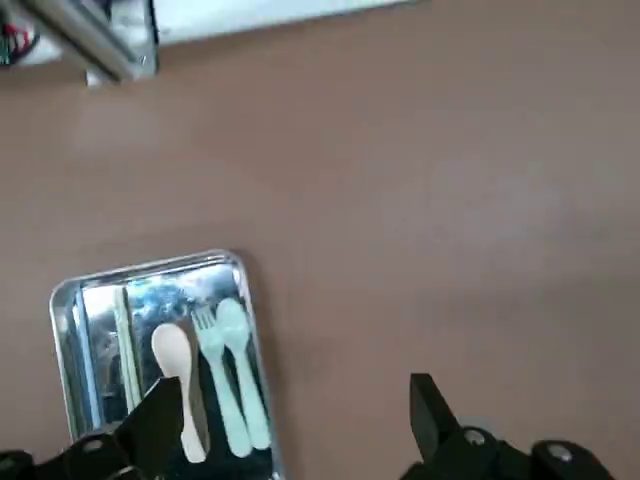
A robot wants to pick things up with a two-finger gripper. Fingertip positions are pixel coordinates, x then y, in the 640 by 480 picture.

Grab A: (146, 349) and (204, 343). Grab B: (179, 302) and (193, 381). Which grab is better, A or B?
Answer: B

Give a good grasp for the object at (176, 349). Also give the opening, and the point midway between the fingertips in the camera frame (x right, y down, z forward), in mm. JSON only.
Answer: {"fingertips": [[160, 314], [192, 374]], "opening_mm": 71, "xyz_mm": [-153, 109, 408]}

